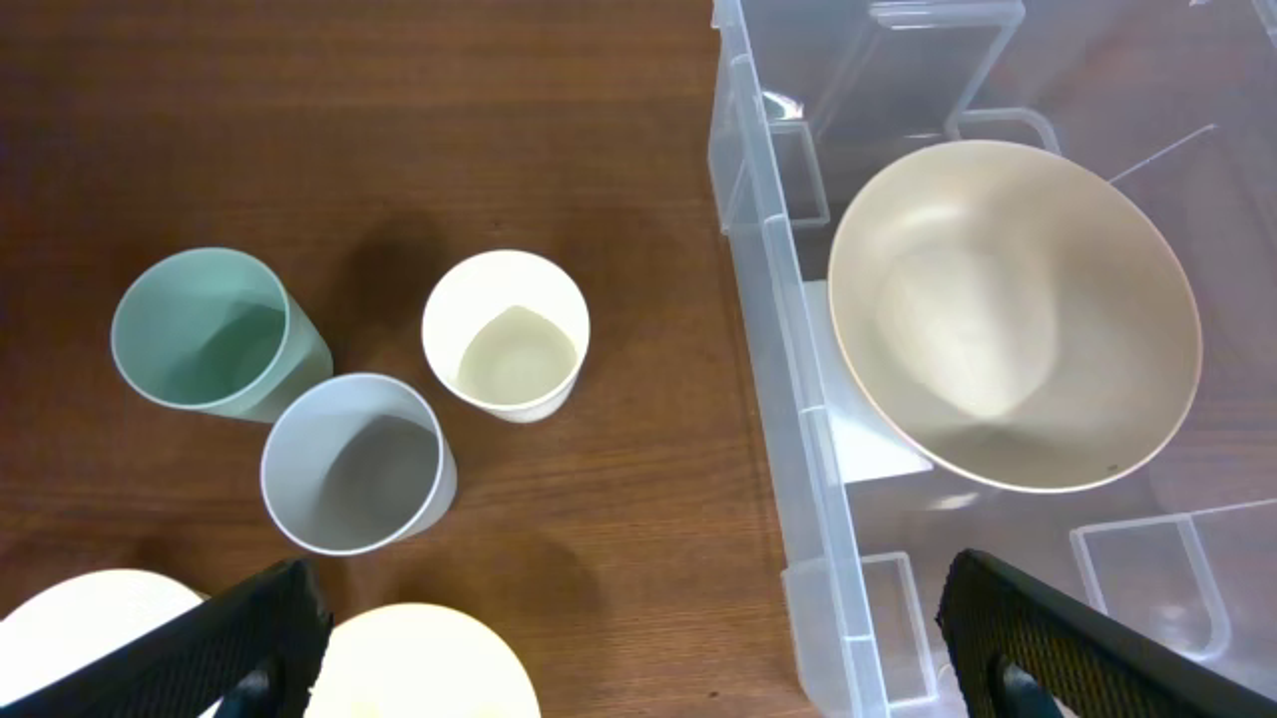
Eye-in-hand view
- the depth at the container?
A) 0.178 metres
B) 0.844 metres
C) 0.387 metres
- C)
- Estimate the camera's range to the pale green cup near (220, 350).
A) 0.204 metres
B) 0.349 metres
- B)
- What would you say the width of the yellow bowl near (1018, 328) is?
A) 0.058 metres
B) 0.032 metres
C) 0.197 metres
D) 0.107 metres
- C)
